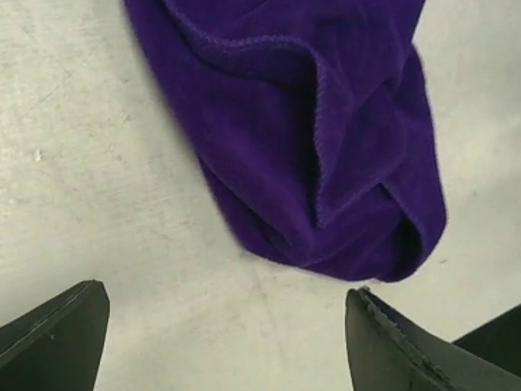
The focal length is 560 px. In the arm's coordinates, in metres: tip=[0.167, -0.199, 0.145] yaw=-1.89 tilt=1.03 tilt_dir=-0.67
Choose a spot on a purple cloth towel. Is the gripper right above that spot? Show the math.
Purple cloth towel: at (275, 24)
Spot straight below the gripper: (96, 280)
Error right in the image ~ 0.068 m
Error up in the image ~ 0.120 m
Image right, in the arm's axes = (cos(yaw), sin(yaw)) = (cos(-1.89), sin(-1.89)) = (-0.314, -0.949)
Image up, in the arm's axes = (-sin(yaw), cos(yaw)) = (0.949, -0.314)
Move = error right * image right + error up * image up = 0.068 * (-0.314, -0.949) + 0.120 * (0.949, -0.314) = (0.093, -0.102) m
Target = tip + move = (0.167, -0.199) + (0.093, -0.102) = (0.260, -0.301) m
Length of the move = sqrt(0.093**2 + (-0.102)**2) = 0.138 m
Lined up (within 0.02 m)? 0.138 >= 0.02, so no
